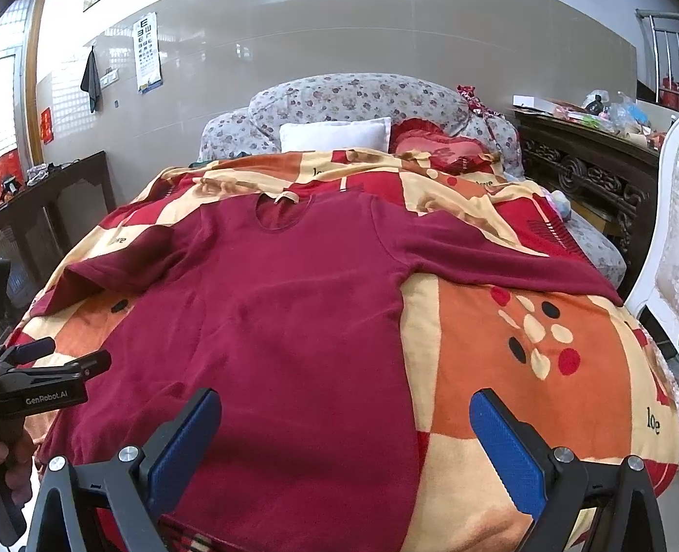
In this image, the surface at <119, 383> is behind the surface at <336, 496> by roughly 8 centimeters.
The range offset of the surface at <202, 70> beyond the surface at <292, 483> is 102 centimeters.
Relative to the camera, the surface at <182, 280> sits at a depth of 39 centimeters.
